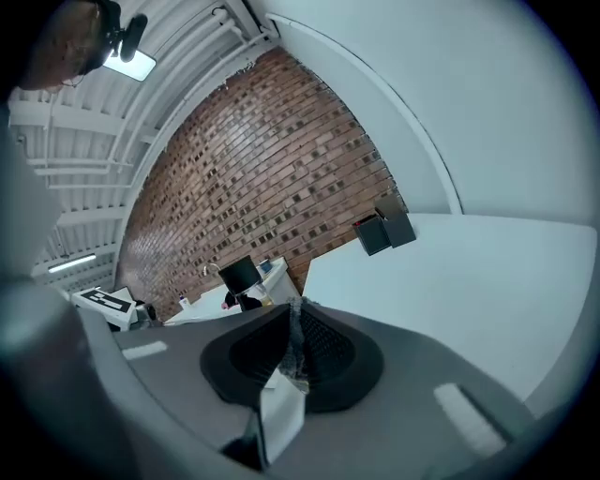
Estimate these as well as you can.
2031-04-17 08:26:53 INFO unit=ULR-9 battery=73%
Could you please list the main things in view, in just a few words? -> Tables, dark boxes, walls, ceiling lights, a gripper
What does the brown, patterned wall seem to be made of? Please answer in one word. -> Brick
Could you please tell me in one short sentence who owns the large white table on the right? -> I'm afraid the photo can't tell me who owns the table.
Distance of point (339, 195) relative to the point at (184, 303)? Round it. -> 1.40 m.
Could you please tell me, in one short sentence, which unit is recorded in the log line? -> The unit recorded in the log line is ULR-9.
